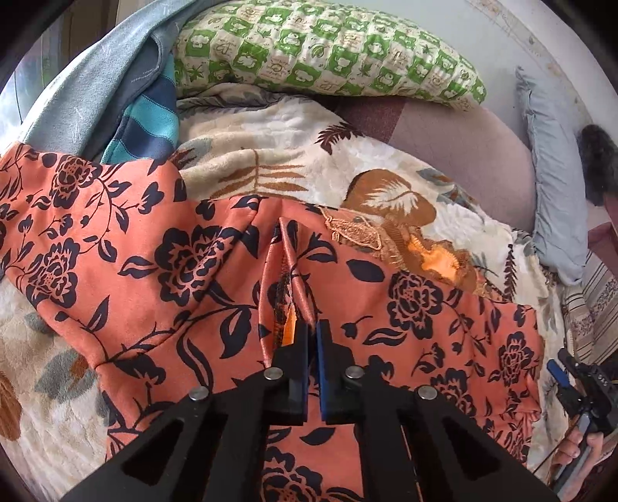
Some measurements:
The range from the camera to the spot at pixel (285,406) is 6.3 centimetres.
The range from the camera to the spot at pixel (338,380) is 7.2 centimetres.
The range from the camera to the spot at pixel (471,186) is 39.7 centimetres.
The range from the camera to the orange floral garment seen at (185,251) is 15.0 centimetres.
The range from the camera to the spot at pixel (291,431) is 12.5 centimetres.
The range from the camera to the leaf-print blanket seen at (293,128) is 28.4 centimetres.
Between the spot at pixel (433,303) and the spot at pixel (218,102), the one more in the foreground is the spot at pixel (433,303).
